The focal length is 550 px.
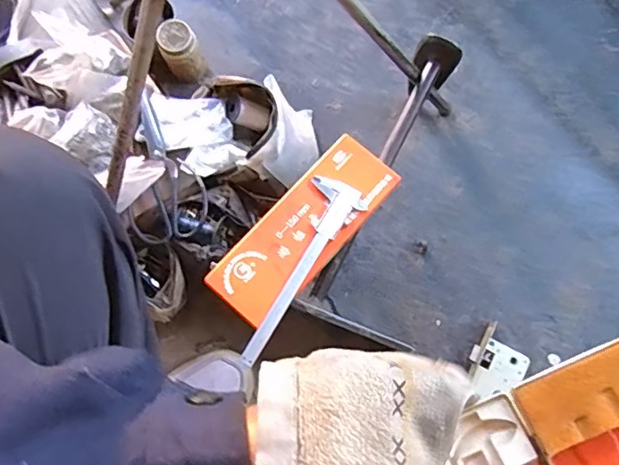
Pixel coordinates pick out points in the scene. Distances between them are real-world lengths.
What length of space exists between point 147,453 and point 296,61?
25.33 inches

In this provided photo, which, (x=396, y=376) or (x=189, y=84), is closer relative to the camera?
(x=396, y=376)

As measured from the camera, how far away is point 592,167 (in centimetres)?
78.1

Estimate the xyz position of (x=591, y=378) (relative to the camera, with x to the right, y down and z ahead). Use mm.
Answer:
(149, 77, 292)

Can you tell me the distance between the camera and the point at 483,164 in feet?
2.546

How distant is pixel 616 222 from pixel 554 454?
579 millimetres

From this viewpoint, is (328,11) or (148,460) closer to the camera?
(148,460)

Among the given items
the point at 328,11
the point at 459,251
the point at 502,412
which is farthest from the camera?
the point at 328,11

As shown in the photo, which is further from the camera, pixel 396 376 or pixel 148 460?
pixel 396 376

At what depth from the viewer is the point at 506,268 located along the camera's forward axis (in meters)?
0.745

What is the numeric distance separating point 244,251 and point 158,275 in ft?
0.427

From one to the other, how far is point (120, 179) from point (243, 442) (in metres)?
0.369

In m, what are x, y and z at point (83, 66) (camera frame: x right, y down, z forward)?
(-0.264, -0.193, 0.646)

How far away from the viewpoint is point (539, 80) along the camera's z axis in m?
0.804

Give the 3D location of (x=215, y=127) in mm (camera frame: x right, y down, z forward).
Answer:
(-116, -130, 686)

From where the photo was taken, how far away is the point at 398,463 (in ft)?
0.925

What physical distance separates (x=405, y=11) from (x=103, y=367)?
72.0cm

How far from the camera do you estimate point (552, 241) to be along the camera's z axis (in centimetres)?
76.2

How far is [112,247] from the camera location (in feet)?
1.150

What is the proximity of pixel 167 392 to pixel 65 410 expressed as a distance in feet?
0.206

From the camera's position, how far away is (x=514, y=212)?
765 mm

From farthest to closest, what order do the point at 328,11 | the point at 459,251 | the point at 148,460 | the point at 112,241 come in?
the point at 328,11 → the point at 459,251 → the point at 112,241 → the point at 148,460

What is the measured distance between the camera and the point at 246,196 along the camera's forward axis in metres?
0.739
